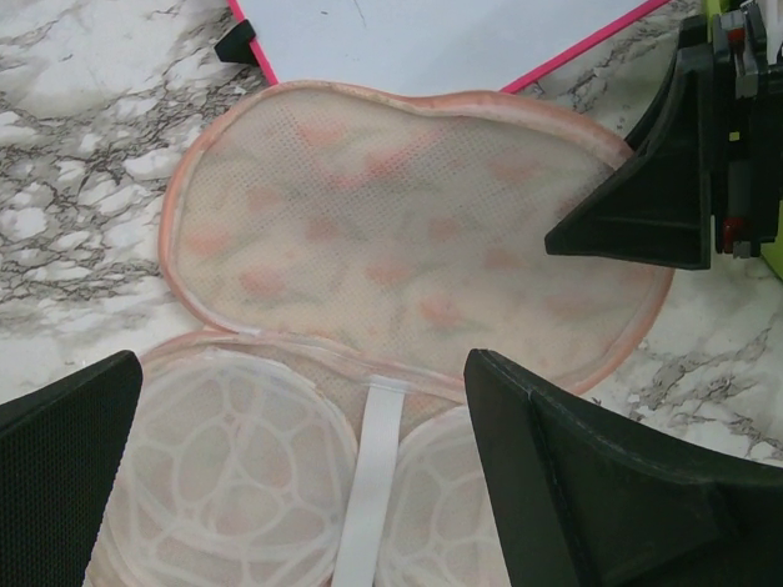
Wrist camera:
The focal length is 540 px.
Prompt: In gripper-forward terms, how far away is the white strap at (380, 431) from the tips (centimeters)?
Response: 6.1

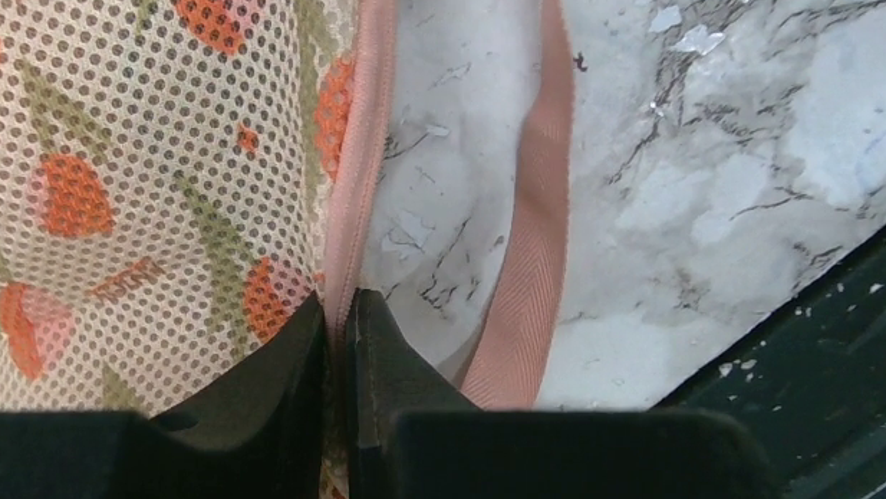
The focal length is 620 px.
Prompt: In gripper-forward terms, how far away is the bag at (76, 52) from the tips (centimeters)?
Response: 2.9

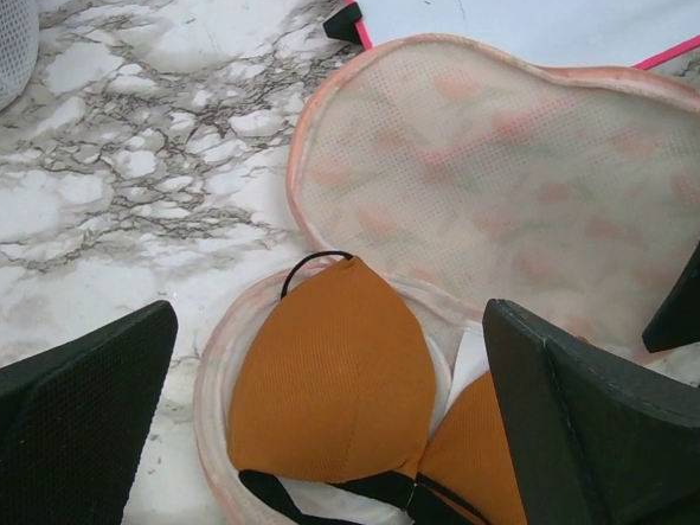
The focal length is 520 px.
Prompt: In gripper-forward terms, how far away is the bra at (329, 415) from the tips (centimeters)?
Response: 2.9

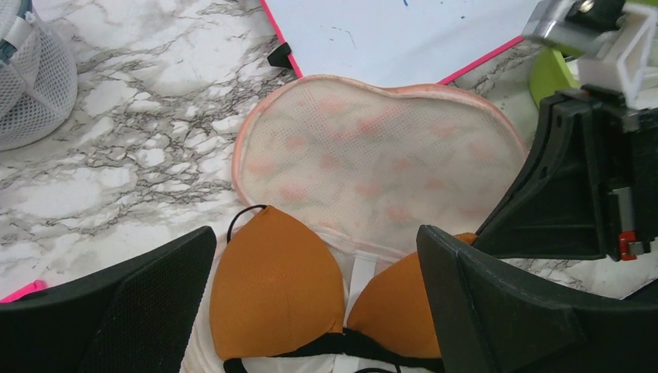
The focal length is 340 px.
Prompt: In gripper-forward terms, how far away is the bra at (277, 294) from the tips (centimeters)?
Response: 3.5

